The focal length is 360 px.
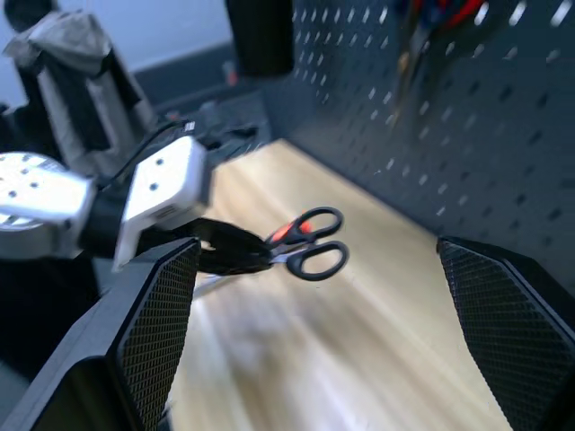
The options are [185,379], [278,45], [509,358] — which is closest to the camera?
[509,358]

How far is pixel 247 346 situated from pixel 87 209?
173mm

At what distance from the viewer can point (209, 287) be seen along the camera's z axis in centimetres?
37.8

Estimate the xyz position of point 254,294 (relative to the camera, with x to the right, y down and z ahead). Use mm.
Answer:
(-28, 79, 356)

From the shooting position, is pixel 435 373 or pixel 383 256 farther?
pixel 383 256

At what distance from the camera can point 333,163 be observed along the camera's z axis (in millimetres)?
510

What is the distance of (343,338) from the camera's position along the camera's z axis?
29.4cm

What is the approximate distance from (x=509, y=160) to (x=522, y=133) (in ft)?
0.077

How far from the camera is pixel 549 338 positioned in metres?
0.062

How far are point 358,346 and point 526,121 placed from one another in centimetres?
19.9

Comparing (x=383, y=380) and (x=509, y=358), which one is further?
(x=383, y=380)

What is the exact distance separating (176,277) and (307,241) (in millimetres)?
214

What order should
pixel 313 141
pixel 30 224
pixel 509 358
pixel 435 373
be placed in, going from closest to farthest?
pixel 509 358, pixel 30 224, pixel 435 373, pixel 313 141

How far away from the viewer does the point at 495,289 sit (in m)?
0.078

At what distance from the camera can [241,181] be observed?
551 mm

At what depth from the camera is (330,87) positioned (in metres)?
0.425

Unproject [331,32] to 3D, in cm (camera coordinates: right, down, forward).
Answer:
(5.2, -19.4, 37.3)

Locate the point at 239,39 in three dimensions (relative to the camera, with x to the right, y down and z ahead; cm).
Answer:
(-4.2, -17.3, 34.5)

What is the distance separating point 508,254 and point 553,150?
0.599ft

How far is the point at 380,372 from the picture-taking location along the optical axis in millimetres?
264

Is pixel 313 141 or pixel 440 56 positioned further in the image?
pixel 313 141

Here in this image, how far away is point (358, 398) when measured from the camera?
252 mm

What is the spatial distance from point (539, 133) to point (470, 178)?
0.236 ft
